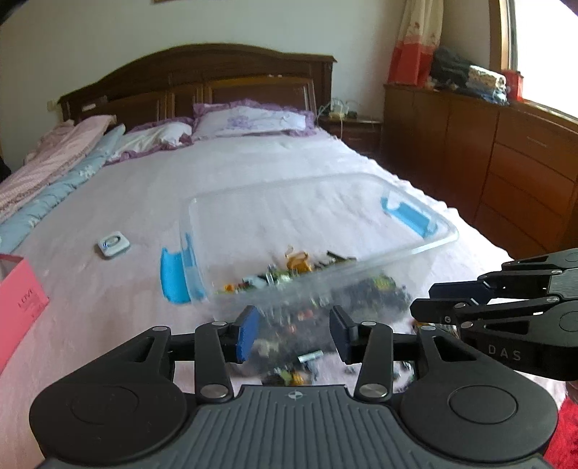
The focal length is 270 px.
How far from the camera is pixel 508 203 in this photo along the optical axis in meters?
1.020

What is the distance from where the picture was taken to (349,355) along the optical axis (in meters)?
0.101

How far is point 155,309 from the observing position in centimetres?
34.0

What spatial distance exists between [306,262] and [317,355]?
15.5 centimetres

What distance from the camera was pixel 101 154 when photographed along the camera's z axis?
1117 mm

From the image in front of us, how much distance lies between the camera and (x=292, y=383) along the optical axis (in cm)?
25.1

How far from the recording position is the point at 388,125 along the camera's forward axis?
75.30 inches

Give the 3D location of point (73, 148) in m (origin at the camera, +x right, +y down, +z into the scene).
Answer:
(-1.129, -0.506, 0.958)

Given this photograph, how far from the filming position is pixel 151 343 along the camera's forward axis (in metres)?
0.081

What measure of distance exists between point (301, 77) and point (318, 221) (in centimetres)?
161.9

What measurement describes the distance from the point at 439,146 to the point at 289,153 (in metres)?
1.017

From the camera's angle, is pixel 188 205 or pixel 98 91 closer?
pixel 188 205

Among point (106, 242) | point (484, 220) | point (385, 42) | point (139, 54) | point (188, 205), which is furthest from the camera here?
point (385, 42)

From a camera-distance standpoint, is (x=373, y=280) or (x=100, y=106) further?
(x=100, y=106)

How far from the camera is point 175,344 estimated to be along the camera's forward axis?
0.088m

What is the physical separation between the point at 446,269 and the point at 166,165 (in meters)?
1.058

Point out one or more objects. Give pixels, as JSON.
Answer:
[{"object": "pink box", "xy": [18, 299]}, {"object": "clear plastic bin", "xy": [397, 249]}]

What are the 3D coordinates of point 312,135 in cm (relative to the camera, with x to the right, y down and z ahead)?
(9.2, -62.7, 141.3)
